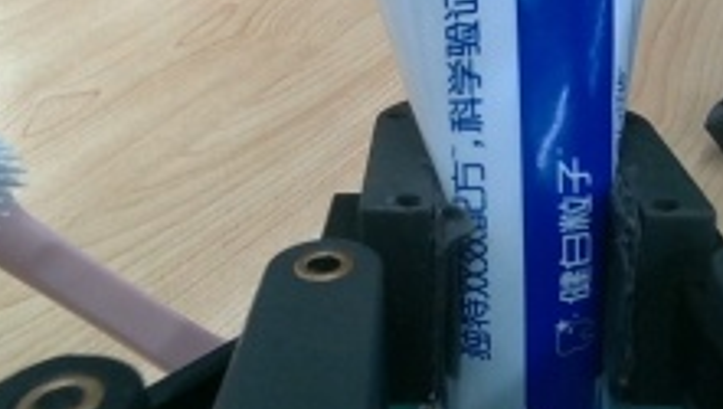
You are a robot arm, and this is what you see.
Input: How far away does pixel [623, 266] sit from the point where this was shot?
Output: 3.2 inches.
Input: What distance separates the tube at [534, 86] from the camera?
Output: 3.2 inches.
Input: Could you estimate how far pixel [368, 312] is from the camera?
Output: 2.8 inches.
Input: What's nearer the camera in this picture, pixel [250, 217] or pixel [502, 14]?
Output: Pixel [502, 14].
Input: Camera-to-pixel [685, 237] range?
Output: 3.0 inches.
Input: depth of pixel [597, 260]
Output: 3.4 inches.
